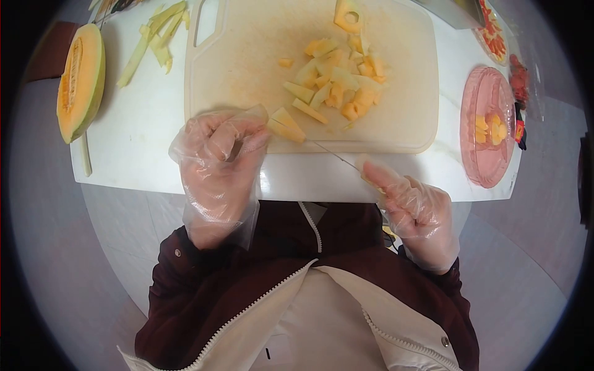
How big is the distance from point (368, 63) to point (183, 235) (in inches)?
12.17

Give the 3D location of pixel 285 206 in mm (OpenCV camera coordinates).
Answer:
(-27, 41, 299)

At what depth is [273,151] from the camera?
0.211 meters

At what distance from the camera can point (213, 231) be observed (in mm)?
186

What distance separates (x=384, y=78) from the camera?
0.183 m

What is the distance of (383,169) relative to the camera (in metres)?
0.163

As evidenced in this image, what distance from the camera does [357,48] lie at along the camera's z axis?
0.173 meters

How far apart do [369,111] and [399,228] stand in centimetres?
13.5

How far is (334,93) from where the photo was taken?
7.20 inches

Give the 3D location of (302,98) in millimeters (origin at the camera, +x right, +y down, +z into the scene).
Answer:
(0, -86, 188)

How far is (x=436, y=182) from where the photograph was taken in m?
0.257

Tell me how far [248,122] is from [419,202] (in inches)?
6.93

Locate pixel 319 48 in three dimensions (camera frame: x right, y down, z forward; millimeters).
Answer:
(17, -134, 159)

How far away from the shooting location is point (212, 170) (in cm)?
14.6

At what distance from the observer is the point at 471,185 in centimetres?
28.1
